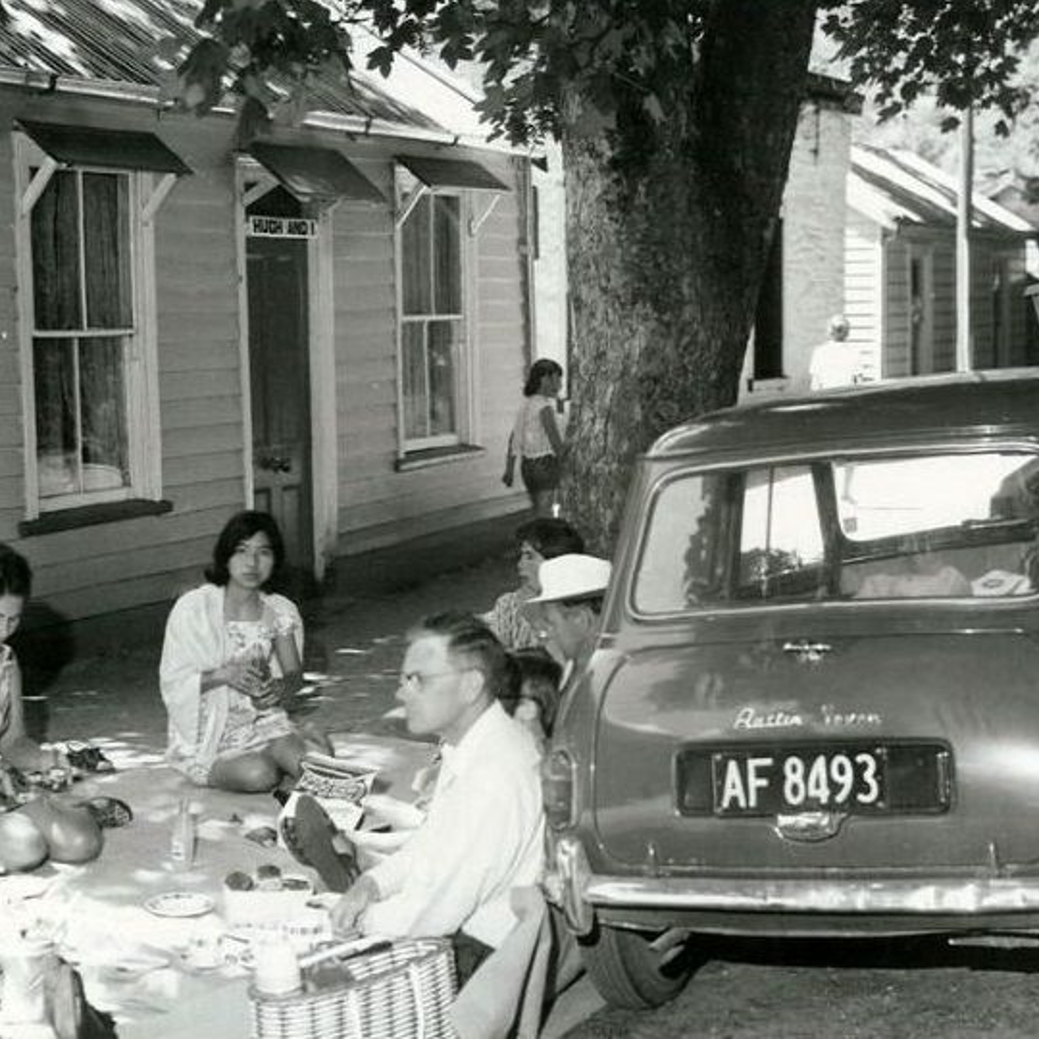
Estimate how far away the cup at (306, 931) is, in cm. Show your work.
Endpoints: (300, 907), (315, 952)
True size ≈ 14.7 cm
Size in the image = sqrt((315 - 300)^2 + (952 - 907)^2) = 47 px
Focal length ≈ 2040 px
Distance = focal length * true size / size in the image = 2040 * 14.7 / 47 = 638.0 cm
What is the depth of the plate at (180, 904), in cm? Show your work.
Endpoints: (146, 905), (214, 905)
True size ≈ 23.6 cm
Size in the image = 214 - 146 = 68 px
Distance = focal length * true size / size in the image = 2040 * 23.6 / 68 = 708.0 cm
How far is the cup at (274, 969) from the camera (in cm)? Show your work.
Endpoints: (277, 934), (277, 997)
True size ≈ 15.4 cm
Size in the image = 997 - 934 = 63 px
Distance = focal length * true size / size in the image = 2040 * 15.4 / 63 = 498.7 cm
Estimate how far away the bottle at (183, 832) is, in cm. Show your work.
Endpoints: (186, 795), (181, 869)
True size ≈ 27.7 cm
Size in the image = sqrt((186 - 181)^2 + (869 - 795)^2) = 74 px
Distance = focal length * true size / size in the image = 2040 * 27.7 / 74 = 763.6 cm
